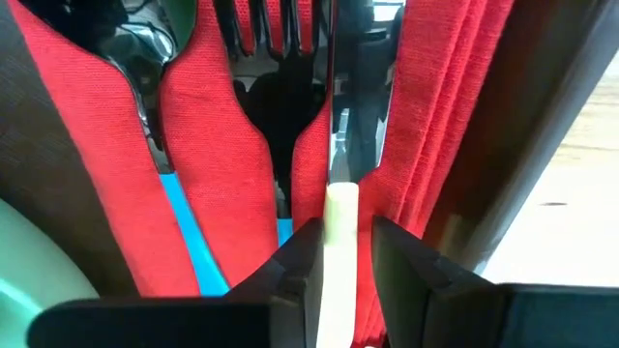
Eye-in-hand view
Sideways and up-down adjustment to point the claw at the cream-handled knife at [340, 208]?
left by 0.2 cm and up by 1.0 cm
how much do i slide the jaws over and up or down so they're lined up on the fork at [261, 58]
left by 2.4 cm and up by 5.6 cm
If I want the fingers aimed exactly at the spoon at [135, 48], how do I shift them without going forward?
left by 5.6 cm and up by 5.8 cm
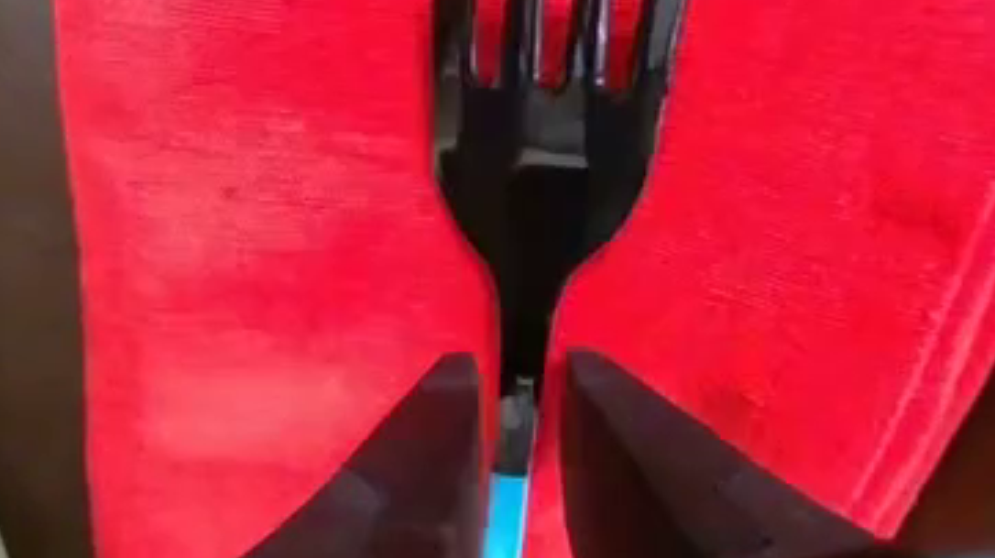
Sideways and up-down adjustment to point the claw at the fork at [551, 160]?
right by 0.3 cm and up by 2.9 cm
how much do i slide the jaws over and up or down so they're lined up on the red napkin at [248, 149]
left by 3.2 cm and up by 2.8 cm
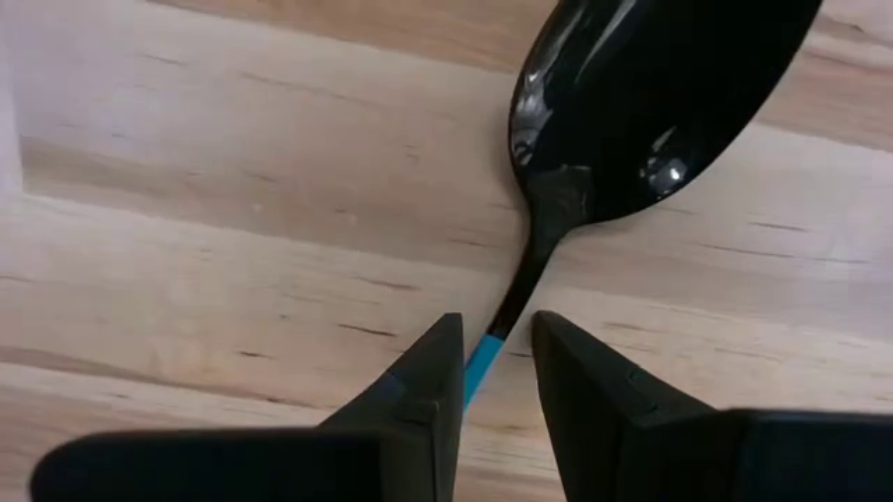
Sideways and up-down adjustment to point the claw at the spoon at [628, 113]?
right by 2.2 cm and up by 5.1 cm
